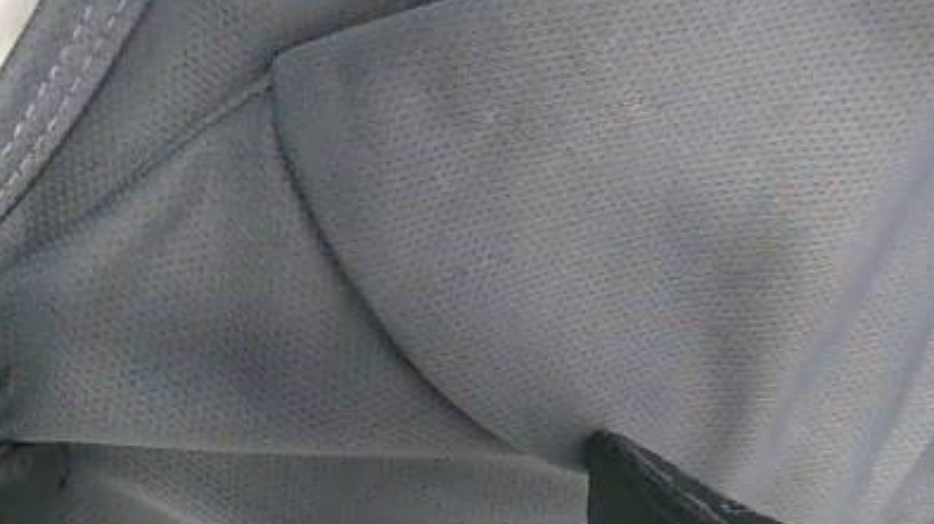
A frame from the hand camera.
the grey cloth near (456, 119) left/right of gripper: Right.
forward TCP travel left to the grey cloth: 2.7 centimeters.
